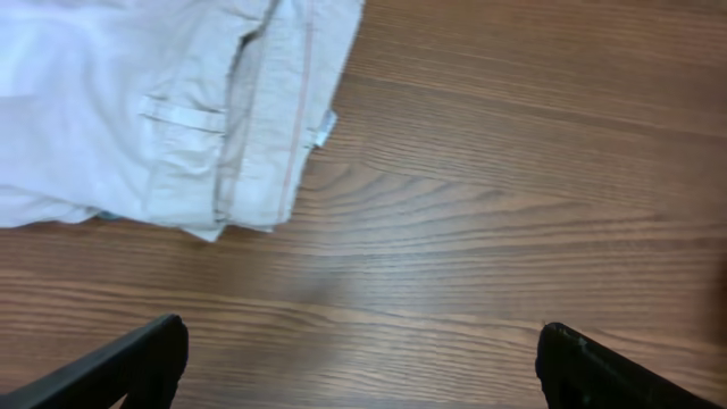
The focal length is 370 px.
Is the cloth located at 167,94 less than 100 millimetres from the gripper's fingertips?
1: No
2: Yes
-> 1
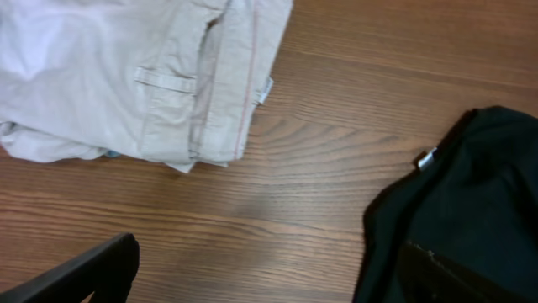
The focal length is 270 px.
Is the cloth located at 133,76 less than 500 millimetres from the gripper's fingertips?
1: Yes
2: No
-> 1
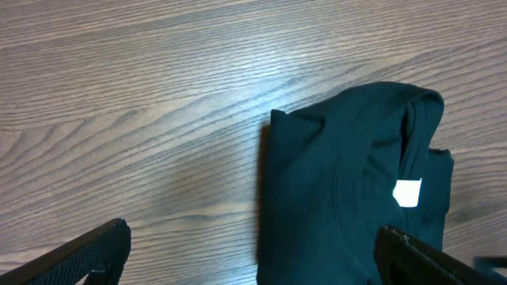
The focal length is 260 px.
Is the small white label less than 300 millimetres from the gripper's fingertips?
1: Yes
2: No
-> 1
